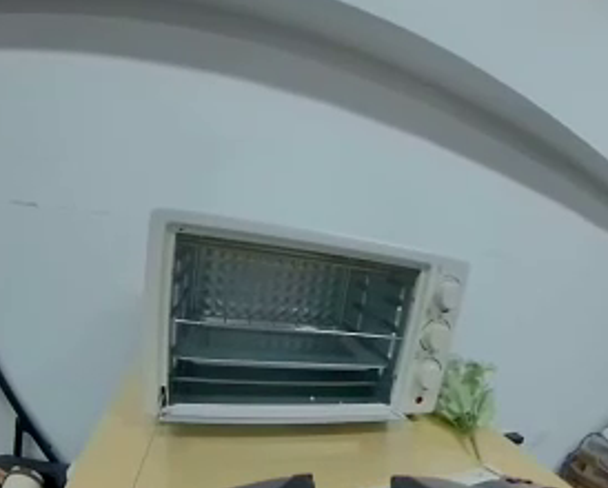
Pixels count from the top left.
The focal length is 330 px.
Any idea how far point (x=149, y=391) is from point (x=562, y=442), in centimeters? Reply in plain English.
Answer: Point (x=149, y=391) and point (x=562, y=442) are 182.4 centimeters apart.
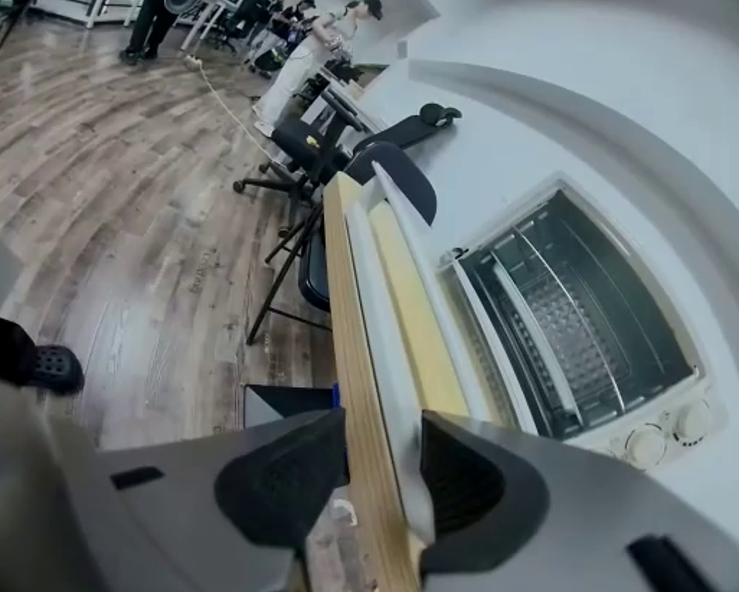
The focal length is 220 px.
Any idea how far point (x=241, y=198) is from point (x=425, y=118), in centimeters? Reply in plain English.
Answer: Point (x=241, y=198) and point (x=425, y=118) are 114.9 centimeters apart.
